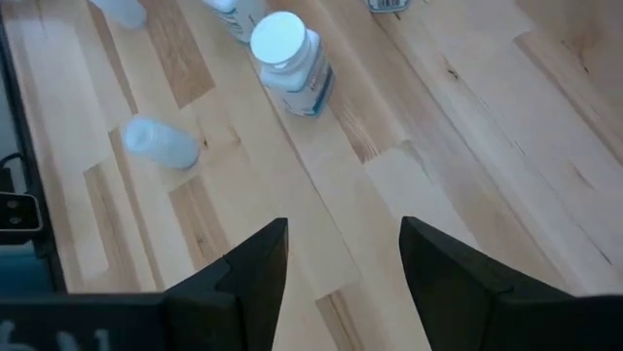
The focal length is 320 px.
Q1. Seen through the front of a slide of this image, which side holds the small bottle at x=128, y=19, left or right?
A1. Left

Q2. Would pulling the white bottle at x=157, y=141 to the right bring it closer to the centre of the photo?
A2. Yes

